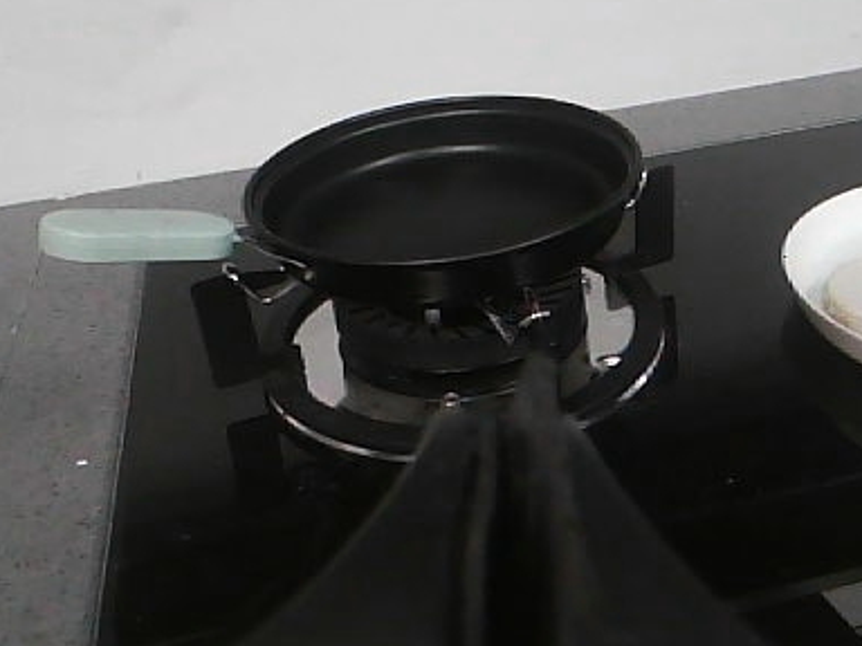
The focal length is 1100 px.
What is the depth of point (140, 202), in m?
0.687
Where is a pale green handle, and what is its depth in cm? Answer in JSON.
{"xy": [88, 234], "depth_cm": 37.3}
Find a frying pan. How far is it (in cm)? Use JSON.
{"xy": [436, 200], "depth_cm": 50.8}
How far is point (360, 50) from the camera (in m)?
0.709
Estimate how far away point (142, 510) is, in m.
0.416
